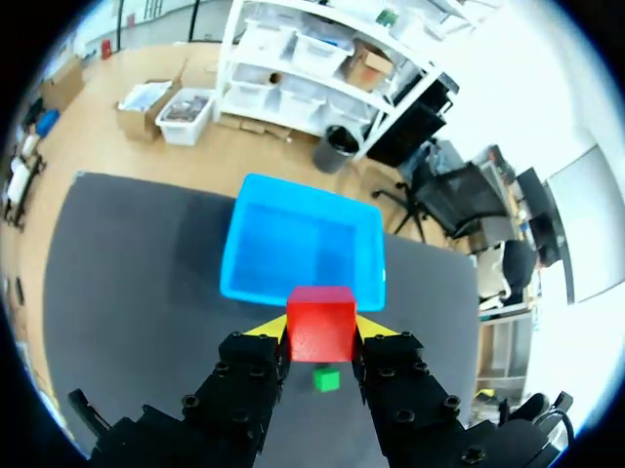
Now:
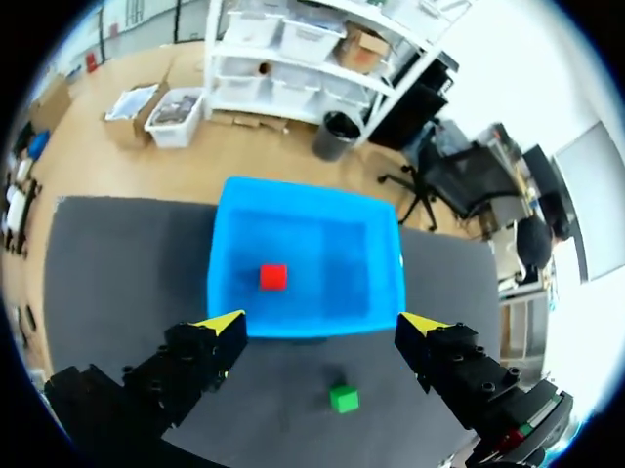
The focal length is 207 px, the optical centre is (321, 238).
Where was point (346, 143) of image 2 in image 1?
[345, 157]
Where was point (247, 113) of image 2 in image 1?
[254, 120]
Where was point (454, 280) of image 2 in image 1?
[435, 286]
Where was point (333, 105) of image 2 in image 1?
[336, 120]
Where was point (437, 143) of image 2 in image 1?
[430, 162]
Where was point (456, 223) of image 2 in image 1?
[445, 242]
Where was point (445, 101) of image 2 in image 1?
[443, 123]
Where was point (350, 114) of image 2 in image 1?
[351, 129]
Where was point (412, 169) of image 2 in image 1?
[406, 186]
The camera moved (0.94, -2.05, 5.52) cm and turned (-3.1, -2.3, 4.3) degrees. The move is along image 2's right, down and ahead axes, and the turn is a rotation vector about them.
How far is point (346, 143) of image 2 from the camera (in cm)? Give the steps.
Match in image 1: (345, 157)
Lens distortion: too large to triangulate
Estimated depth ≈ 112.2 cm
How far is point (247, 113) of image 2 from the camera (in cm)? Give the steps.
Match in image 1: (254, 120)
Lens distortion: too large to triangulate
Estimated depth ≈ 112.8 cm
